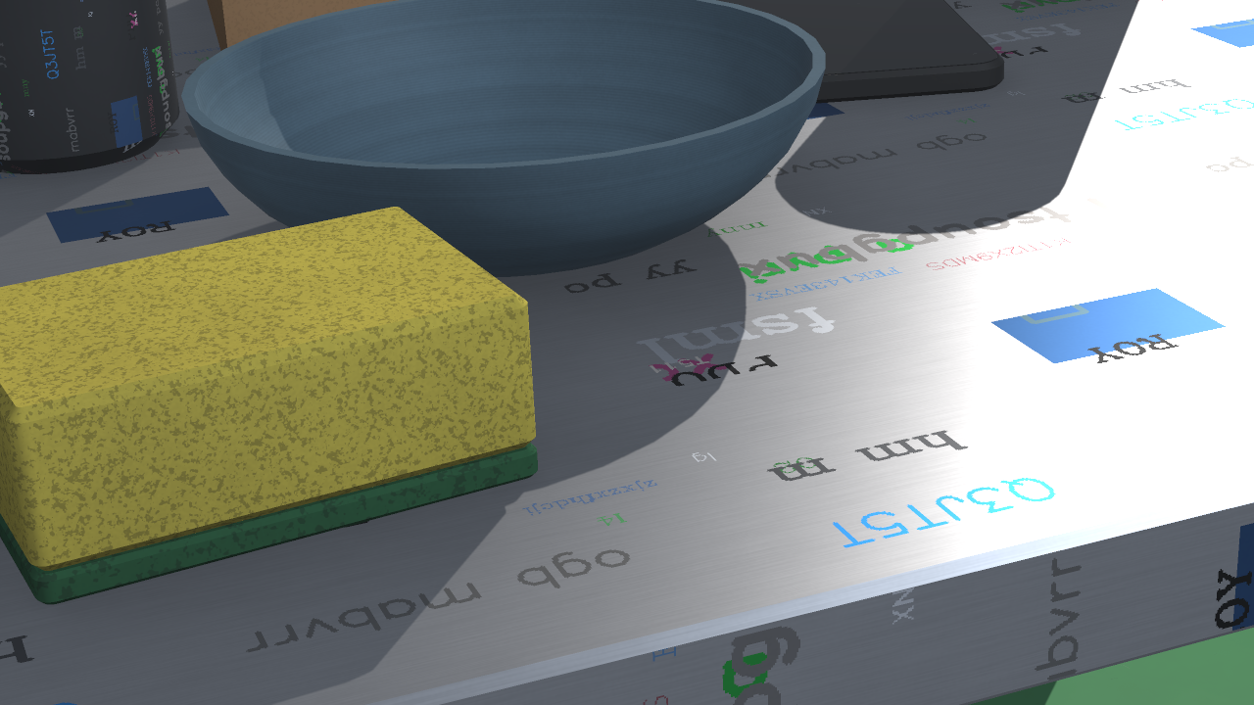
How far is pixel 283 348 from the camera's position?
1.249 ft

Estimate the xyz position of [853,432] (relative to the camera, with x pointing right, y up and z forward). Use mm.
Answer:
(44, -15, 425)

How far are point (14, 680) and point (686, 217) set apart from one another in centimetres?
19.2

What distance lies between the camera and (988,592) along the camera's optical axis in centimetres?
38.0

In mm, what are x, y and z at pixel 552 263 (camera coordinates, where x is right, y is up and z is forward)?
(-17, 20, 485)

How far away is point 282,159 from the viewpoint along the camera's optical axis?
46.8 cm

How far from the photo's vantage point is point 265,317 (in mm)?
394

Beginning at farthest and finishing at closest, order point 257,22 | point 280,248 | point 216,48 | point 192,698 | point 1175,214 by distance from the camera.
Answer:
point 216,48
point 257,22
point 1175,214
point 280,248
point 192,698

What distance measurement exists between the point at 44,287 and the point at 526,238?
106 millimetres

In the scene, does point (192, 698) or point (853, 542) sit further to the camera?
point (853, 542)

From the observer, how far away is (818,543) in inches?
15.13

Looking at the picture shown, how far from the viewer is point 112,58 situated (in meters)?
0.585

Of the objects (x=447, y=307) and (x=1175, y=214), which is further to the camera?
(x=1175, y=214)

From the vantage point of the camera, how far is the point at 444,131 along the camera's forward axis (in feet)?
1.901

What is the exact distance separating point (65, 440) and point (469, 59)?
248mm

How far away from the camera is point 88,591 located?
0.377 m

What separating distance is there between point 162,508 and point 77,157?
235mm
